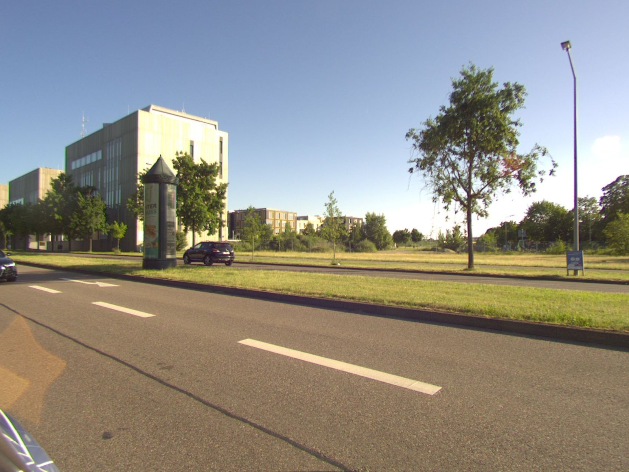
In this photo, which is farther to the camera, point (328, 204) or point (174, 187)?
point (328, 204)

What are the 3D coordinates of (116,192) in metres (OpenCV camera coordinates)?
(-36.39, -7.64, 72.93)

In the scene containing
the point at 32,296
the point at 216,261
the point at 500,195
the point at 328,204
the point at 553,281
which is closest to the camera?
the point at 32,296

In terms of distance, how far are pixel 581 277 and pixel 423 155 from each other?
11440 mm

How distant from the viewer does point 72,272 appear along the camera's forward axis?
20.2 meters

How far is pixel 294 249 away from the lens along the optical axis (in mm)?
72492

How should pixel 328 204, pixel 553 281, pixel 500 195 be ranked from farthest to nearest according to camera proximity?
pixel 328 204
pixel 500 195
pixel 553 281

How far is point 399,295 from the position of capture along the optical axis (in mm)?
8836

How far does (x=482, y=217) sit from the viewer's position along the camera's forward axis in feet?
79.8

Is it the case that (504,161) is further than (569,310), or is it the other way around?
(504,161)

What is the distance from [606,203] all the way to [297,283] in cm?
8627

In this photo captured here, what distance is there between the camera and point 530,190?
779 inches

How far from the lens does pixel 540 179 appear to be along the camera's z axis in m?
19.9

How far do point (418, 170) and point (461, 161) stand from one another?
9.01 feet

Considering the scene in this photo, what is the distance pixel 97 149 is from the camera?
7949 cm

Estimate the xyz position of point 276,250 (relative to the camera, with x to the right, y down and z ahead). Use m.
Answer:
(-6.87, 2.63, 72.61)

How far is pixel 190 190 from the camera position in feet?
130

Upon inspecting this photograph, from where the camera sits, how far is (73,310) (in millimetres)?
9003

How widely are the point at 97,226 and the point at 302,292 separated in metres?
62.2

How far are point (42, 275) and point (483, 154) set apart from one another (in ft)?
82.5

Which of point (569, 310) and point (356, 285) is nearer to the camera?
point (569, 310)

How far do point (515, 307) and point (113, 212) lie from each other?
3075 inches

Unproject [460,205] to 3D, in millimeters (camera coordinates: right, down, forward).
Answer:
(9307, -1886, 24753)
